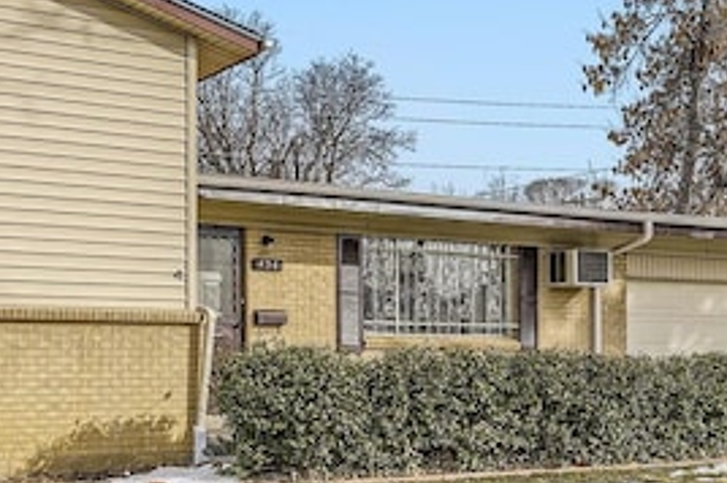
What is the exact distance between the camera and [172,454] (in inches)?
376

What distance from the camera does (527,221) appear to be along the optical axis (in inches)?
546

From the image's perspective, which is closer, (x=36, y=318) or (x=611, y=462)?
(x=36, y=318)

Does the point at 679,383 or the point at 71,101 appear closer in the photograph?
the point at 71,101

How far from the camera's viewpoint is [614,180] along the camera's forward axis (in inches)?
1103

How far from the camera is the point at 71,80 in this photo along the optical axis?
938 cm

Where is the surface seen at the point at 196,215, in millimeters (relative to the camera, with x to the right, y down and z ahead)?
(-1698, -263, 10738)

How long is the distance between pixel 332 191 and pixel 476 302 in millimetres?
3074

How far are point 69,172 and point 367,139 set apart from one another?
87.7ft

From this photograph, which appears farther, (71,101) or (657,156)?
(657,156)

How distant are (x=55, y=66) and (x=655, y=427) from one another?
6676mm

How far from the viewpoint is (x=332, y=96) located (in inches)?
1400

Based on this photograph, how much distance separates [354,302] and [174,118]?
3.90 meters

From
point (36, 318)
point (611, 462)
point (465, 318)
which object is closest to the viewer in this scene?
point (36, 318)

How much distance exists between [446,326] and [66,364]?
241 inches

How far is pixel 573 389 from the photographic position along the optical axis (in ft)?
33.9

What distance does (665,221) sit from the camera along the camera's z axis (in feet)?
49.1

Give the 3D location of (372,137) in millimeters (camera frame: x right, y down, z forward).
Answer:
(217, -3411, 35825)

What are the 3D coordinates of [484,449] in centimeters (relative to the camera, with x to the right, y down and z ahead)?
(105, 186, 973)

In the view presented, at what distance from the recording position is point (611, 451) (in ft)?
34.4

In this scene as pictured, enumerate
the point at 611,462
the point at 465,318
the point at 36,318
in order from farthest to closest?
1. the point at 465,318
2. the point at 611,462
3. the point at 36,318

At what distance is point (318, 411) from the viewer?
29.2 ft

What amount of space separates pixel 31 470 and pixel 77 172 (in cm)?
266
